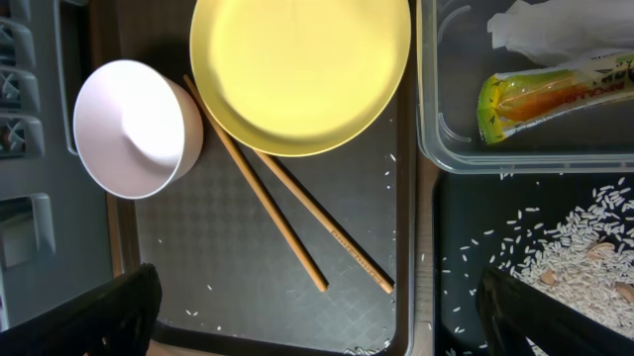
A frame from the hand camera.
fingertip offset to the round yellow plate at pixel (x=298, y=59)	Left 15 mm; up 48 mm; forward 221 mm.
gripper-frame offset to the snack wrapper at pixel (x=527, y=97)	Right 145 mm; up 30 mm; forward 151 mm.
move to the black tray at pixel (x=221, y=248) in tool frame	Left 94 mm; down 128 mm; forward 190 mm.
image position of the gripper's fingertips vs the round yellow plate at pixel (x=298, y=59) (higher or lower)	Lower.
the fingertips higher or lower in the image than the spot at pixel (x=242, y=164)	Lower.
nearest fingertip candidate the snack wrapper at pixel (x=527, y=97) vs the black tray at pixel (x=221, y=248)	The snack wrapper.
